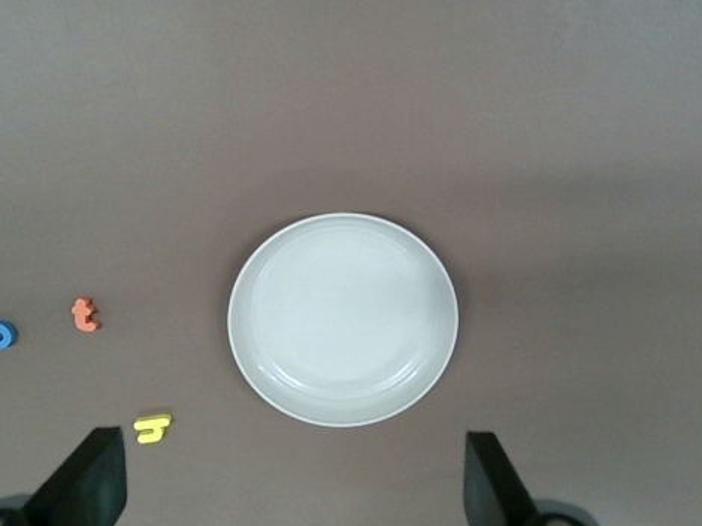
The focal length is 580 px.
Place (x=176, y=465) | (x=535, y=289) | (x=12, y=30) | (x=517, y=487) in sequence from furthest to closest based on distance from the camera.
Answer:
1. (x=176, y=465)
2. (x=535, y=289)
3. (x=12, y=30)
4. (x=517, y=487)

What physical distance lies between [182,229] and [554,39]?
0.346 metres

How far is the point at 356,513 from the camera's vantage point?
58.7 centimetres

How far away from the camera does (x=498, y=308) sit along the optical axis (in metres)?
0.528

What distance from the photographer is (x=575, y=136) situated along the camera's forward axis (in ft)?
1.587

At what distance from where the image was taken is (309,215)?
49.4 cm

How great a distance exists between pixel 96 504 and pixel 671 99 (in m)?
0.512

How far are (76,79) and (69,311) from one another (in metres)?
0.202

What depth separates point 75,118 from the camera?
0.461 metres

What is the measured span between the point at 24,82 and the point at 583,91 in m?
0.455

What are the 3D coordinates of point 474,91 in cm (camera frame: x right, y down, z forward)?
(10.1, -14.0, 46.9)

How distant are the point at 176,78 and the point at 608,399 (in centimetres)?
48.7

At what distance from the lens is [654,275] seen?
524 mm

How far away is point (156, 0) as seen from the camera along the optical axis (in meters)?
0.436

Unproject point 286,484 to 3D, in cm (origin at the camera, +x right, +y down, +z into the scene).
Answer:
(-6.4, 21.7, 57.4)

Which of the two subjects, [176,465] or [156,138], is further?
[176,465]

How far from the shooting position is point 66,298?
0.507 meters

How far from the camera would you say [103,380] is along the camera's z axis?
53.2 cm

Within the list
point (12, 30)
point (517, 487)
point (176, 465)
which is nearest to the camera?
point (517, 487)

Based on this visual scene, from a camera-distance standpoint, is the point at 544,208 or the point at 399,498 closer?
the point at 544,208

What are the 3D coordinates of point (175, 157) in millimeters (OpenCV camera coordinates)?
(-146, -88, 474)

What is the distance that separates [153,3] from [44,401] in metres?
0.370

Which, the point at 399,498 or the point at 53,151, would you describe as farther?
the point at 399,498
